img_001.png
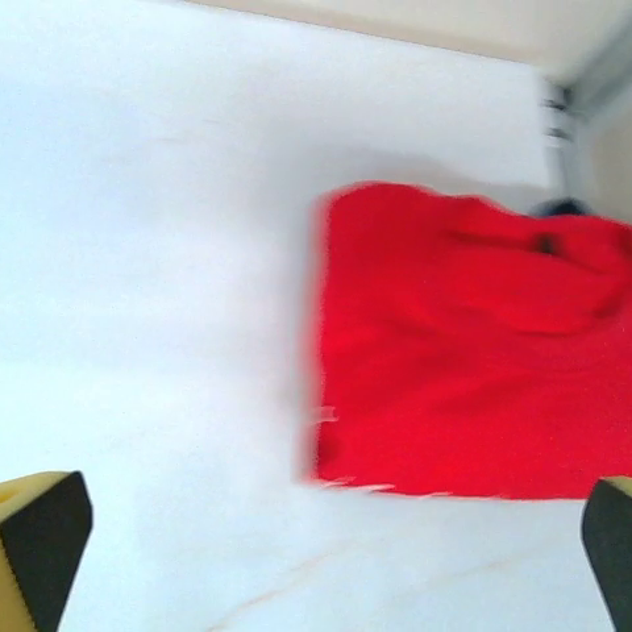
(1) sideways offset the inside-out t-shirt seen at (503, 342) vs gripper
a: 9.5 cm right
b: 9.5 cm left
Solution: a
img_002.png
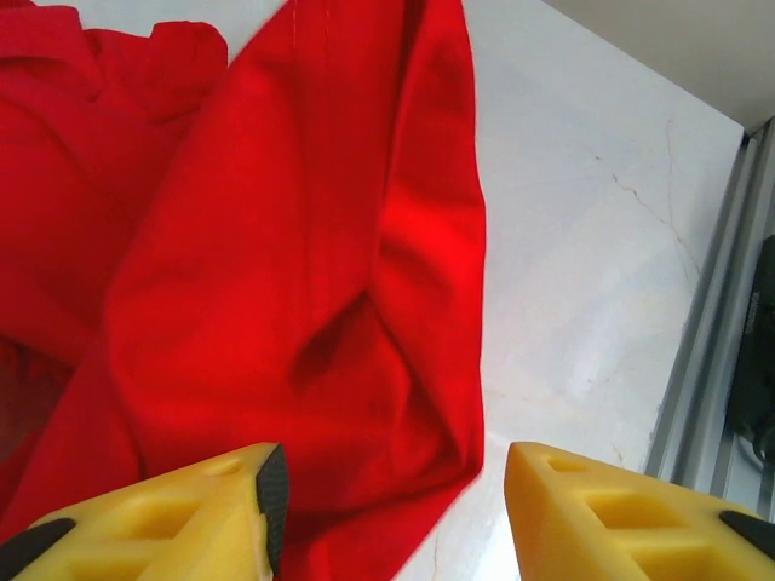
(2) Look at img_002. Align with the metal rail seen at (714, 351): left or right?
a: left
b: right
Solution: b
